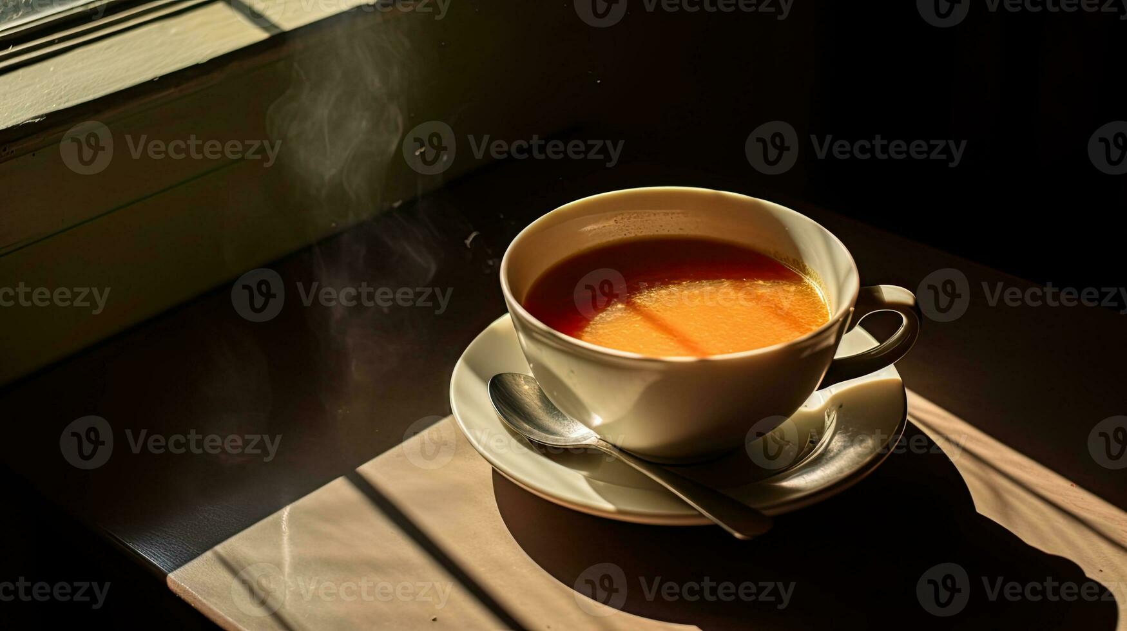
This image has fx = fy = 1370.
More than 90 centimeters between the camera and the white cup @ column 710, row 382?
A. Yes
B. No

B

what depth is the metal spoon @ column 573, row 434 at
A. 30.8 centimeters
B. 46.2 centimeters
C. 69.3 centimeters
D. 20.5 centimeters

B

In the actual world, the white saucer @ column 744, row 473 is how far from the metal spoon @ column 573, row 434?
A. 3.9 centimeters
B. 5.9 centimeters

B

Depth ordering question: the white saucer @ column 744, row 473 in front of point column 295, row 143 relative to the camera?
A. No
B. Yes

B

